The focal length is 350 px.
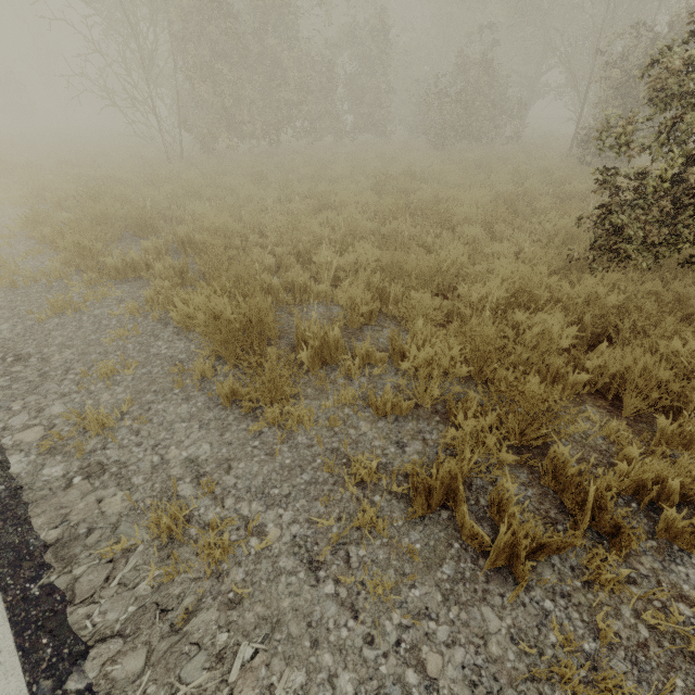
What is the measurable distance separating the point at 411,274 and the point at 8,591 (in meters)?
4.55

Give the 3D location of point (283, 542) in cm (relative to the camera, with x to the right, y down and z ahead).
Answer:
(-36, 112, 199)

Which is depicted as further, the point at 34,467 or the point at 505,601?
the point at 34,467

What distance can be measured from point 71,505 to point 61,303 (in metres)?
3.05

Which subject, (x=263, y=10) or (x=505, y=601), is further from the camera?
(x=263, y=10)

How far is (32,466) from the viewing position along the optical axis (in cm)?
238

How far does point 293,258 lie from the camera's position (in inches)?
207

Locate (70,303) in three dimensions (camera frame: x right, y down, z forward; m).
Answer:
(-3.39, -0.54, 4.25)

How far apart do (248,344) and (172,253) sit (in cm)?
382

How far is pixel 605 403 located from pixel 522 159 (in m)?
13.1

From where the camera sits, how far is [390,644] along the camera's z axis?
5.30 ft

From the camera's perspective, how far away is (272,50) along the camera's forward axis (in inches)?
547

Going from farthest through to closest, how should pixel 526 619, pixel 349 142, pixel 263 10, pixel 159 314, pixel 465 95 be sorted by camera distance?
pixel 349 142 → pixel 465 95 → pixel 263 10 → pixel 159 314 → pixel 526 619

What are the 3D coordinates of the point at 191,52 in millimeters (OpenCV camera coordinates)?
(-5203, -9843, 11602)

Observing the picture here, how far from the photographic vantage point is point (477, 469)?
2246mm

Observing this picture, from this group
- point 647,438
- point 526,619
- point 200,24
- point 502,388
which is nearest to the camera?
point 526,619

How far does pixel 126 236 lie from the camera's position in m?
6.65

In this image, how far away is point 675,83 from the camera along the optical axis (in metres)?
3.62

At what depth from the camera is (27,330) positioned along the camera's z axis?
12.7 feet

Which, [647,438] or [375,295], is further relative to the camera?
[375,295]

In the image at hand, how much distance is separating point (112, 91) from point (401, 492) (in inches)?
624

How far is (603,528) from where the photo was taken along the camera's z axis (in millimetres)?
2008
